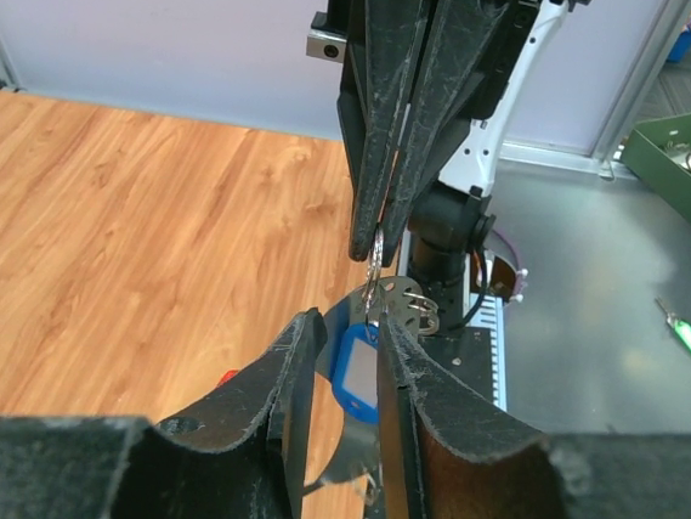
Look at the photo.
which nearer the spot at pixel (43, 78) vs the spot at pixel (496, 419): the spot at pixel (496, 419)
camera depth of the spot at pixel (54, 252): 25 inches
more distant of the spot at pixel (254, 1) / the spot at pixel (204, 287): the spot at pixel (254, 1)
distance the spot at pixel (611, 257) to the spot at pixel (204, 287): 21 inches
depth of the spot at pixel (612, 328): 24 inches
